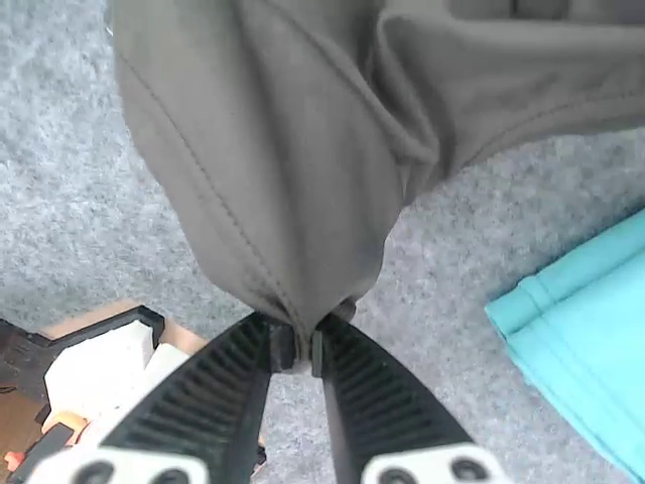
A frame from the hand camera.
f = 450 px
Between pixel (103,249) and pixel (513,127), the one more in the foreground is pixel (513,127).
The distance from the camera to pixel (506,72) exceeds that to pixel (260,262) by 40 mm.
The image puts pixel (627,317) at a depth of 197 mm.
Between pixel (609,190) and pixel (216,370), the more distant from the lens is pixel (609,190).
Pixel (506,72) and pixel (609,190) are 81 mm apart.
